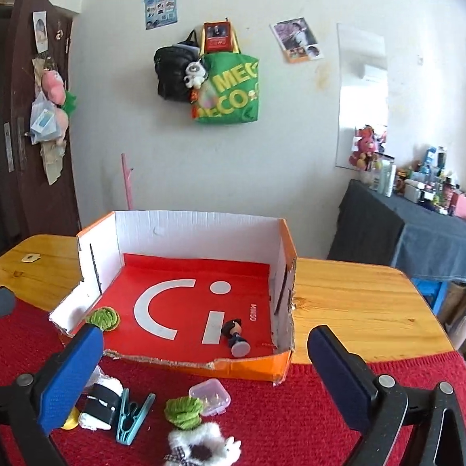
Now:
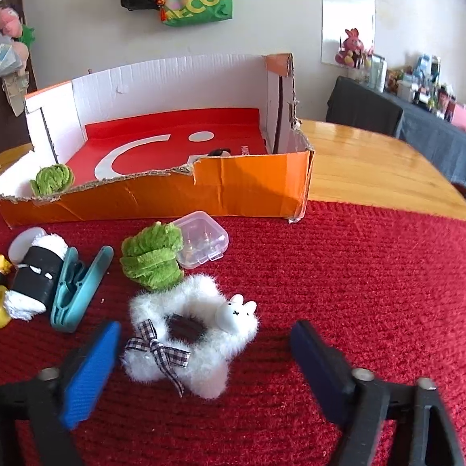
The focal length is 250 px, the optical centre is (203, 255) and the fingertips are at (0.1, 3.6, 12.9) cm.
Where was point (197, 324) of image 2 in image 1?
[207, 451]
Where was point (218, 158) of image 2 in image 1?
[230, 361]
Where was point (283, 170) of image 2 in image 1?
[270, 364]
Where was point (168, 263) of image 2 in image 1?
[193, 418]
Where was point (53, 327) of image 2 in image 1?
[117, 441]
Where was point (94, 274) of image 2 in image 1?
[144, 412]
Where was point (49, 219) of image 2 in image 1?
[106, 360]
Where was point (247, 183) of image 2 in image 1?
[247, 369]
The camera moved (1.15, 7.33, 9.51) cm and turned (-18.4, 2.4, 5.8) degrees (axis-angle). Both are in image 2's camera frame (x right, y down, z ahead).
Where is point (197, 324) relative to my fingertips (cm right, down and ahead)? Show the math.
Same point in image 1: (207, 451)
Lens distortion: too large to triangulate
Depth by eye ≈ 11.1 cm
Right of the camera = (x − centre x) × depth / focal length = (197 − 203) × 11.1 / 250 = -0.3 cm
Down from the camera = (y − centre y) × depth / focal length = (324 − 255) × 11.1 / 250 = 3.1 cm
Offset = (right, down, depth) − fingertips = (-0.3, 3.1, 11.1) − (0.1, 3.6, 12.9) = (-0.4, -0.5, -1.8) cm
Between the fingers? yes
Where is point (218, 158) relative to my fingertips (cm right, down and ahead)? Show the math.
Same point in image 1: (230, 361)
Lens distortion: too large to triangulate
Depth by eye ≈ 12.7 cm
Right of the camera ≈ 0.8 cm
Down from the camera ≈ -5.2 cm
Offset = (right, down, depth) − fingertips = (0.8, -5.2, 12.7) − (0.1, 3.6, 12.9) = (0.7, -8.8, -0.2) cm
Between the fingers? no
